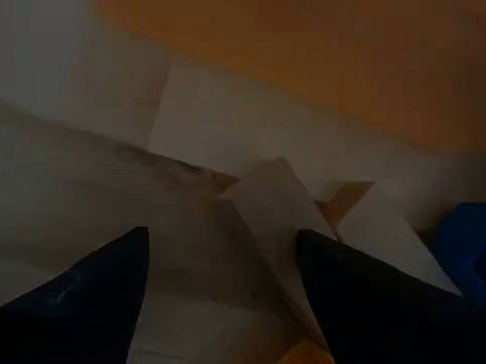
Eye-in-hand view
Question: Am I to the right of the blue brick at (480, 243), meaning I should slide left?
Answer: No

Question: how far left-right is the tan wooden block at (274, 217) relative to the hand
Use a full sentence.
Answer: The left-right offset of the tan wooden block at (274, 217) with respect to the end effector is 16 mm to the right.

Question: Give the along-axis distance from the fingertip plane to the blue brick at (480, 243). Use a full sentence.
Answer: The forward offset of the blue brick at (480, 243) from the gripper's fingertips along the gripper's pointing direction is 10 mm.

